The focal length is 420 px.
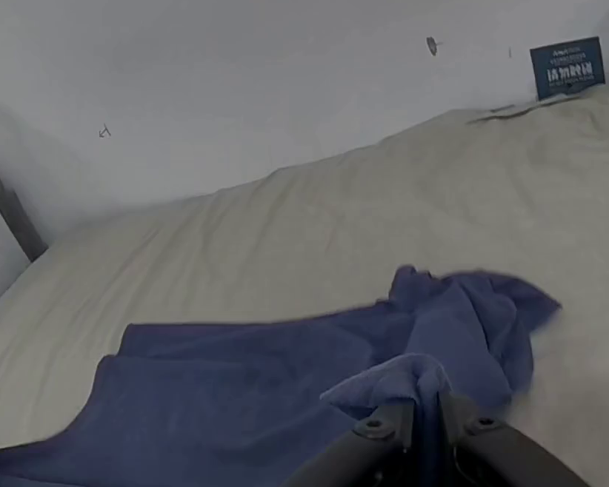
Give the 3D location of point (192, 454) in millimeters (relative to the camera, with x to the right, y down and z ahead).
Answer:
(-124, 209, 393)

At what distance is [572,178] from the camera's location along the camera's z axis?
0.486 meters

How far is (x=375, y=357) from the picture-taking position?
388 mm

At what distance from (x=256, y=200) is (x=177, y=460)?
0.602 m

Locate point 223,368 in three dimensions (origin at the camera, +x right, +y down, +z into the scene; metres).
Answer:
(-0.099, 0.143, 0.480)

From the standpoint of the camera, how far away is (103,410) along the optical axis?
51.1 centimetres

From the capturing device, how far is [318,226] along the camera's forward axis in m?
0.687

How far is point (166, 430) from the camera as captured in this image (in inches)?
17.23

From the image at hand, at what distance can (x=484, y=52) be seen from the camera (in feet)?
2.696

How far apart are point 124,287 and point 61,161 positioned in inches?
30.97

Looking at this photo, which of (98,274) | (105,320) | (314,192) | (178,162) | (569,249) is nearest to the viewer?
(569,249)

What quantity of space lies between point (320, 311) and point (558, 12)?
82.6 cm

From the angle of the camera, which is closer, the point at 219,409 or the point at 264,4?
the point at 219,409

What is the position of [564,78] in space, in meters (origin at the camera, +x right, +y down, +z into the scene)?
(0.585, -0.392, 0.793)

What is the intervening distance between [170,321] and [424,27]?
78.1 cm

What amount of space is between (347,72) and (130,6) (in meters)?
0.623

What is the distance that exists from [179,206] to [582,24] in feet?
3.654

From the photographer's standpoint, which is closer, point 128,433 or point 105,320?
point 128,433

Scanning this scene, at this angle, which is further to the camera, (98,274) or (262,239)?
(98,274)

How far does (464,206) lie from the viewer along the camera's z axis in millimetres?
549

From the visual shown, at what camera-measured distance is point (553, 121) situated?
0.662 metres

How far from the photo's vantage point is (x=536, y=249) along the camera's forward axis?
41.5 centimetres

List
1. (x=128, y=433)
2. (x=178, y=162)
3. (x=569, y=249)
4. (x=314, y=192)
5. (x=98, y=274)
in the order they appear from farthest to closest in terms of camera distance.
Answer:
(x=178, y=162)
(x=98, y=274)
(x=314, y=192)
(x=128, y=433)
(x=569, y=249)
